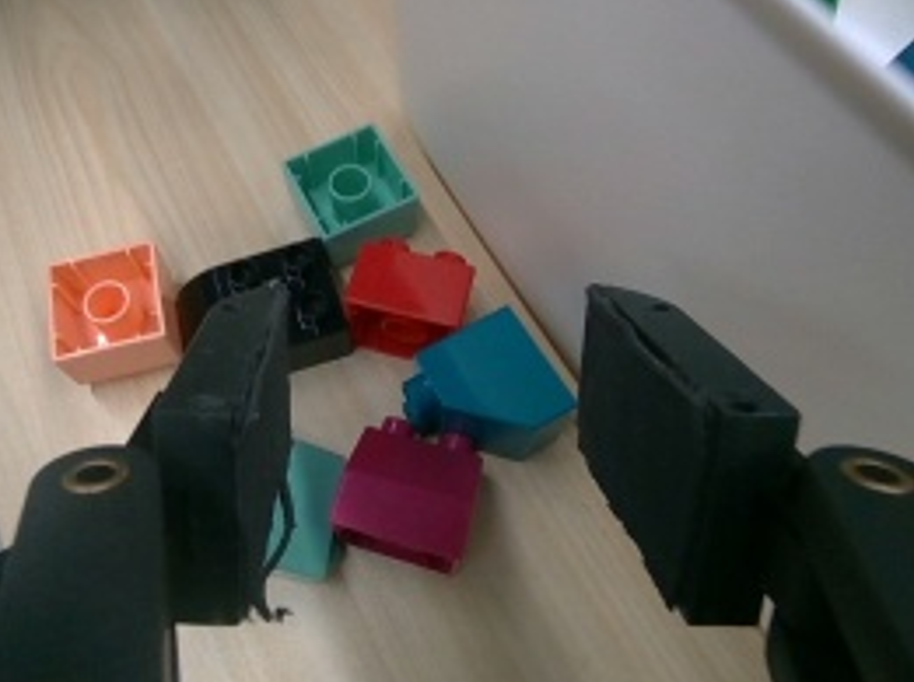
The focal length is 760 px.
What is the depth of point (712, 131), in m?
0.11
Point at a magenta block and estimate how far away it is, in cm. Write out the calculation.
Location: (411, 494)
Opposite edges: (345, 473), (473, 509)
Size in pixels = sqrt((473 - 345)**2 + (509 - 473)**2) = 133 px
Physical size ~ 3.1 cm
Depth = focal length * physical size / size in pixels = 760 * 3.1 / 133 = 17.7 cm
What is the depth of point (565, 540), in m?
0.20
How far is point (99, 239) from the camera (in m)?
0.25
